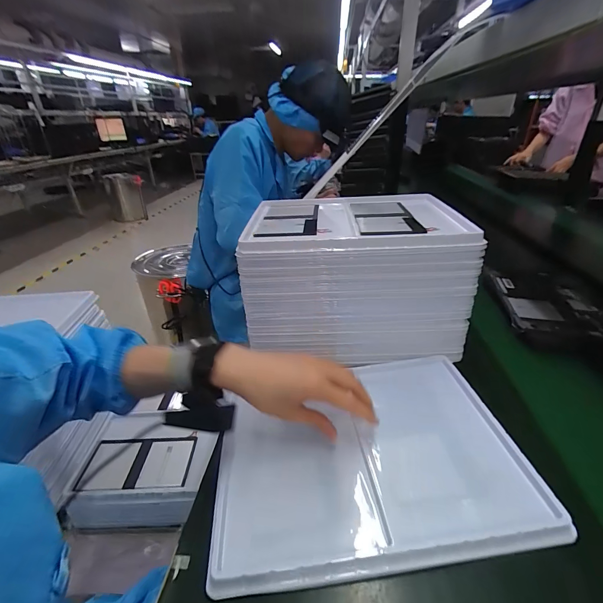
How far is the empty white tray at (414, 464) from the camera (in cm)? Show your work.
Opposite edges: (206, 578), (570, 515)
Real size: about 42.2 cm
Size in pixels = sqrt((570 - 206)^2 + (578 - 515)^2) = 369 px
Focal length: about 330 px
Depth = focal length * real size / size in pixels = 330 * 42.2 / 369 = 37.7 cm
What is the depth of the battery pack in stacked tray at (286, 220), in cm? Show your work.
Opposite edges: (254, 232), (317, 229)
Real size: about 10.5 cm
Size in pixels = sqrt((317 - 254)^2 + (232 - 229)^2) = 63 px
Depth = focal length * real size / size in pixels = 330 * 10.5 / 63 = 55.0 cm
